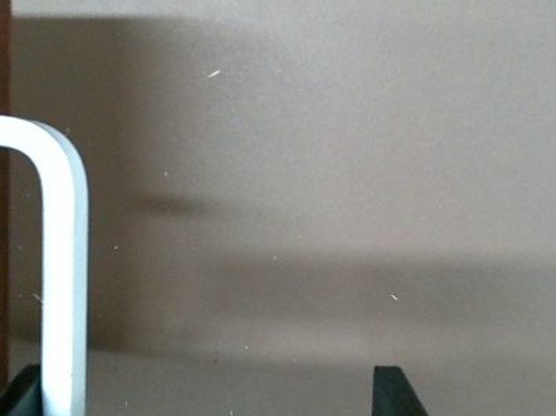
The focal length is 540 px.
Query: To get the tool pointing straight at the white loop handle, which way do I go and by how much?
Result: left 1.6 in and up 3.0 in
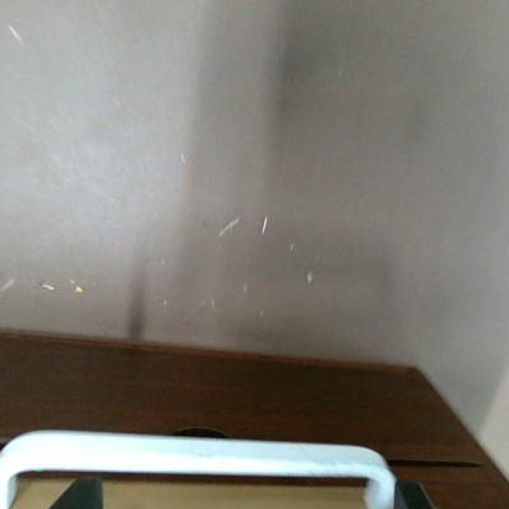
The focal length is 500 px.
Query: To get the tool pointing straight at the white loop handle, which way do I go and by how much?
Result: left 3.2 in and up 0.3 in
